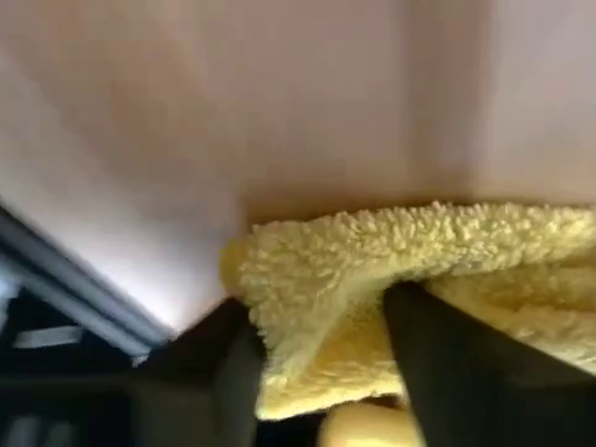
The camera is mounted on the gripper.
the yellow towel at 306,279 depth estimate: 0.09 meters.
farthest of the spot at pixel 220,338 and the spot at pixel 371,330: The spot at pixel 371,330.
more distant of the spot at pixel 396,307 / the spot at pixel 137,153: The spot at pixel 396,307.
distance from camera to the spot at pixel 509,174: 0.08 meters.
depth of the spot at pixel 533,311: 0.10 meters.
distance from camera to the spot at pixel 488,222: 0.08 meters.
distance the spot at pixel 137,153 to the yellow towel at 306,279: 0.04 meters.
